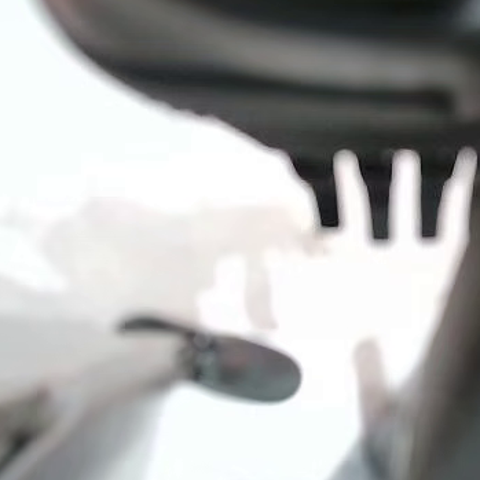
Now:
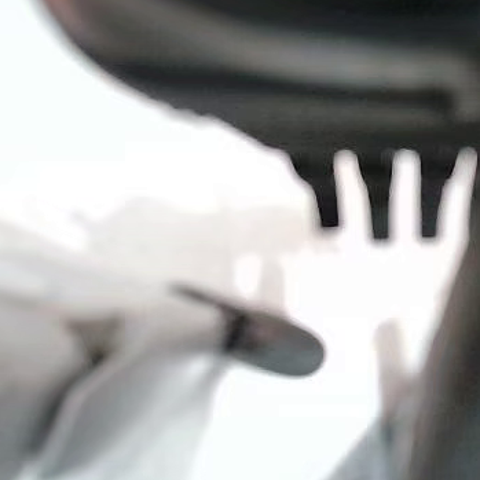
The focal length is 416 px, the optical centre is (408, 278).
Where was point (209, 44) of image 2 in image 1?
on the gripper
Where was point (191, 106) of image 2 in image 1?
on the gripper
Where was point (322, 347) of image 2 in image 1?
[298, 370]
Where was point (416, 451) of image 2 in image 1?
on the gripper
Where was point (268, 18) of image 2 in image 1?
on the gripper
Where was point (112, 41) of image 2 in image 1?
on the gripper
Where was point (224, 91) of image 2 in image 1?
on the gripper
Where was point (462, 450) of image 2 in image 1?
on the gripper
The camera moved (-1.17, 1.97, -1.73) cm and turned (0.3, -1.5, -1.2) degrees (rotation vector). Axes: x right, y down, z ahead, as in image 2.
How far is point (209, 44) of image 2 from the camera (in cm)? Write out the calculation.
Match in image 1: it moves with the camera, so can't triangulate
Estimated depth ≈ 4.4 cm
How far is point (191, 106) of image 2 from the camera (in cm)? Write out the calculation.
Match in image 1: it moves with the camera, so can't triangulate
Estimated depth ≈ 5.5 cm
